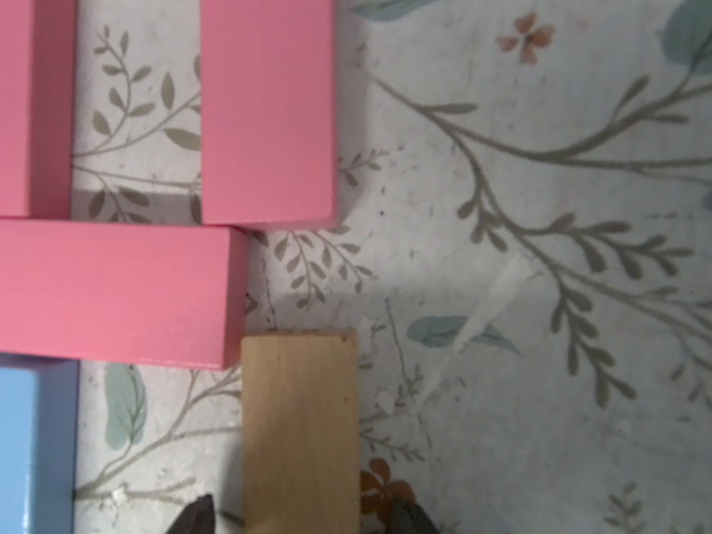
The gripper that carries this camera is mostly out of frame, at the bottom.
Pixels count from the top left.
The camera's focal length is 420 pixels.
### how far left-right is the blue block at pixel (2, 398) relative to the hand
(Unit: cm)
7.0 centimeters to the left.

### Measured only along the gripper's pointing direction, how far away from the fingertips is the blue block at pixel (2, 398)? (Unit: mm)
About 12 millimeters.

